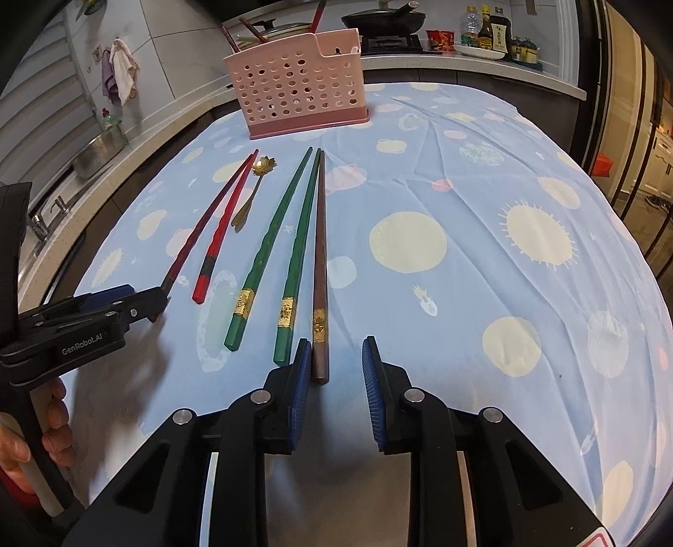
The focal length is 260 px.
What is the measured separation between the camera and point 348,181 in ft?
0.708

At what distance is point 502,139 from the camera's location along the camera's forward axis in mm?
242

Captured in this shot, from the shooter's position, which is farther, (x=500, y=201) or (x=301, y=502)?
(x=500, y=201)

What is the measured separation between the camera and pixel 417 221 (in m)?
0.174

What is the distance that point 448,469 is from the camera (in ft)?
0.152

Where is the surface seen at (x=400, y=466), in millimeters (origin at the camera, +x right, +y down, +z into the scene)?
(27, 79, 90)

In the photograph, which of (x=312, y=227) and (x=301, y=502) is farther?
(x=312, y=227)

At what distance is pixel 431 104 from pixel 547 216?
298 millimetres

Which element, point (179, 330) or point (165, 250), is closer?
point (179, 330)

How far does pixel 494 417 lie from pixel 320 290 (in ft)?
0.372

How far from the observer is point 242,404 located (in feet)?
0.234

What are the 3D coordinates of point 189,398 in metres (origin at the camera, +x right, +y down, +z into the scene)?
(-0.086, 0.066, 0.122)

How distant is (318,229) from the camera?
0.183 meters

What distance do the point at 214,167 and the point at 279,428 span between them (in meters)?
0.347

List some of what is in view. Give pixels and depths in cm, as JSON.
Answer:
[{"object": "brown chopstick", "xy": [320, 261], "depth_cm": 16.5}, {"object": "pink utensil basket", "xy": [294, 92], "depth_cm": 28.2}]

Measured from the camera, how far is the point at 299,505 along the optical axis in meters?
0.084

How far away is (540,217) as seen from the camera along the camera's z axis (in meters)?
0.159

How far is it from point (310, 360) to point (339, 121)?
32.7cm
